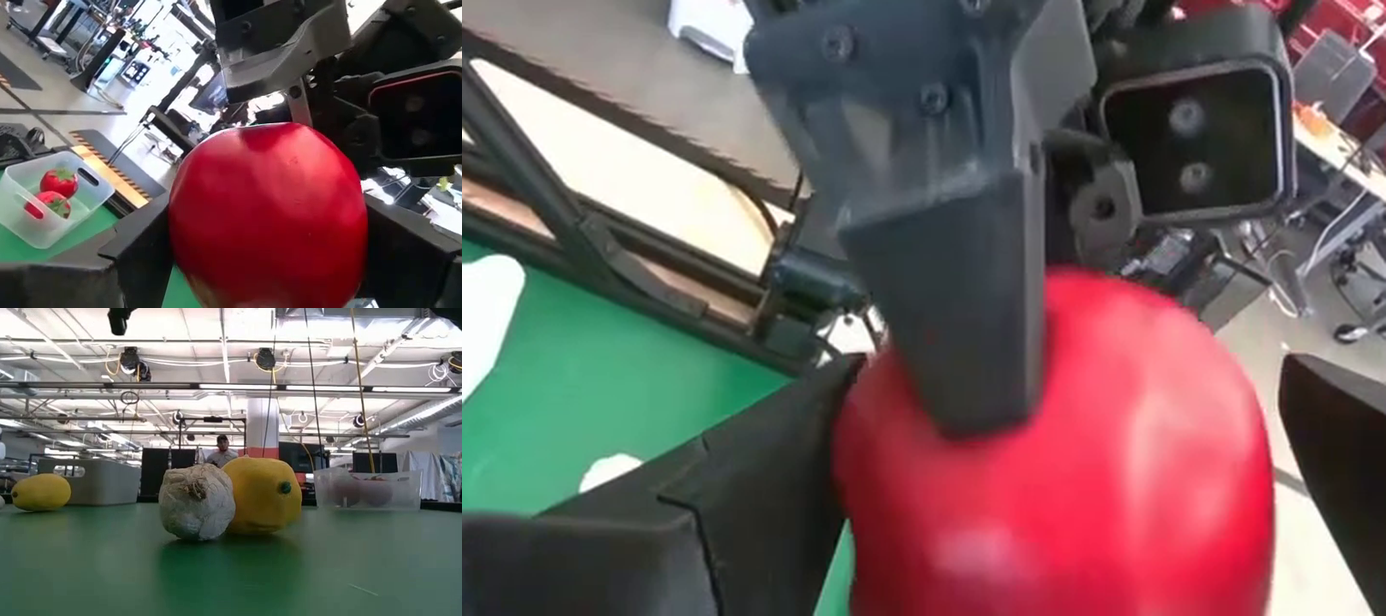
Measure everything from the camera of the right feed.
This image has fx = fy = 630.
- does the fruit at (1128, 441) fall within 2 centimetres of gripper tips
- No
